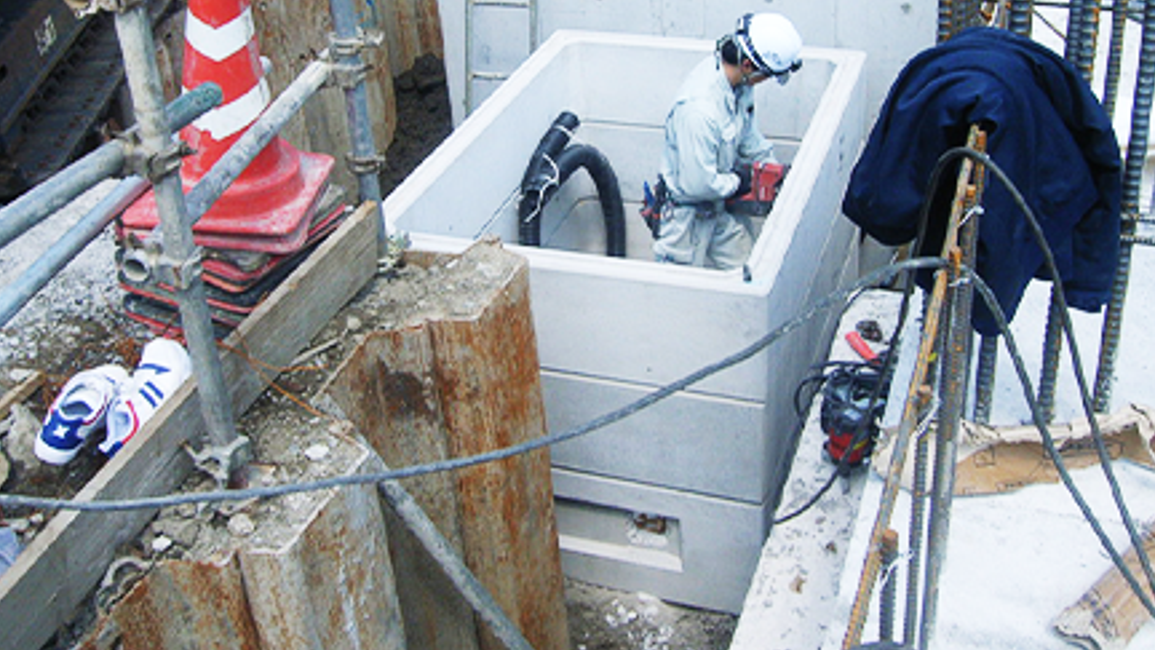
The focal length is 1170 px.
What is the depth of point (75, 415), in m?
3.248
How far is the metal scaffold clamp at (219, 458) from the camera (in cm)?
317.0
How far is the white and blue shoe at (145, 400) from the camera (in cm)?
332.6
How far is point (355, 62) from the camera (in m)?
3.492
